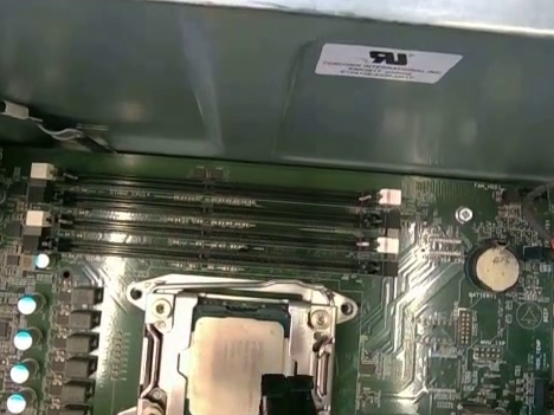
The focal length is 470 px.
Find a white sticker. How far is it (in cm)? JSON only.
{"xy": [358, 62], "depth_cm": 10.7}
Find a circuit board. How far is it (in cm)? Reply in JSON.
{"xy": [437, 343], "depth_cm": 21.1}
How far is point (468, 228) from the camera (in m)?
0.22
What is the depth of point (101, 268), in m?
0.21
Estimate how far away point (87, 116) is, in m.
0.18
